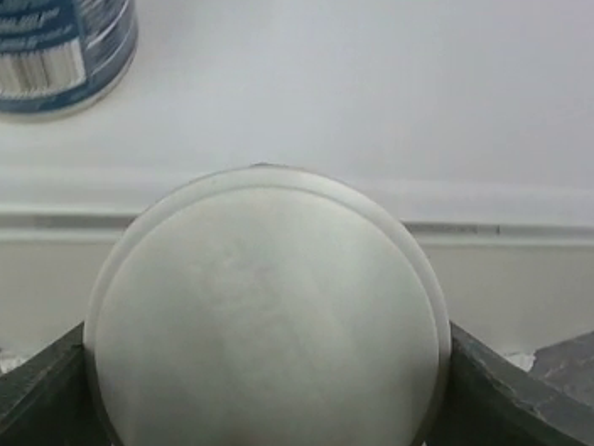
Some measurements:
The estimated depth of the spot at column 348, row 347 from the camera is 114 millimeters.
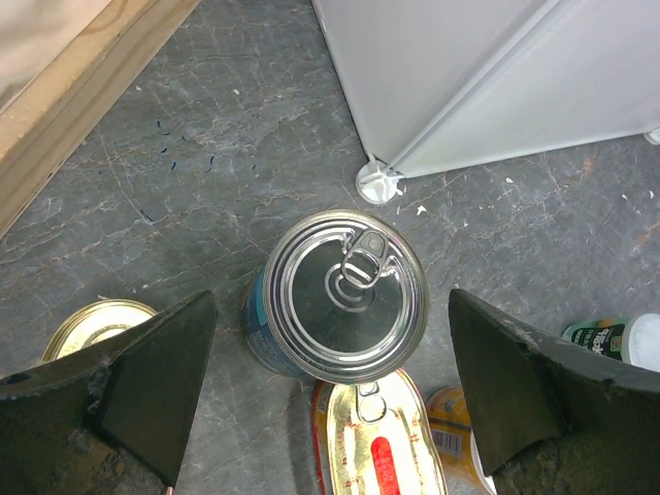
The estimated depth of the spot at column 152, row 410 from the camera is 100 millimeters.
